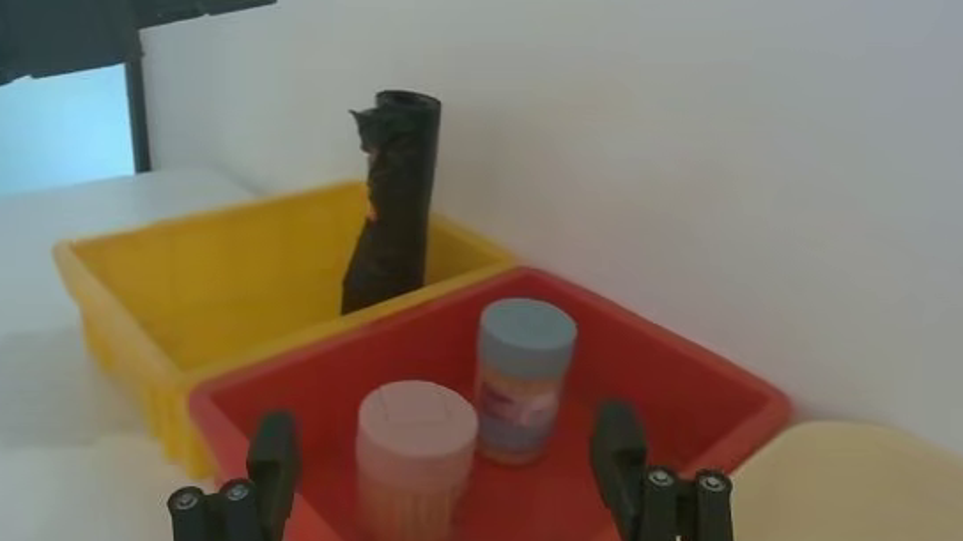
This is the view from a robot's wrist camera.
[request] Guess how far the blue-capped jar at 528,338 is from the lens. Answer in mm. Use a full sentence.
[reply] In this image, the depth of the blue-capped jar at 528,338 is roughly 344 millimetres.
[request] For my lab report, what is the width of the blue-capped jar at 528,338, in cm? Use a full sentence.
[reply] In reality, the blue-capped jar at 528,338 is 4.3 centimetres wide.
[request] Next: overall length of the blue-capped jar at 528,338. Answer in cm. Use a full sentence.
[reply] The span of the blue-capped jar at 528,338 along its longest direction is 8.9 centimetres.
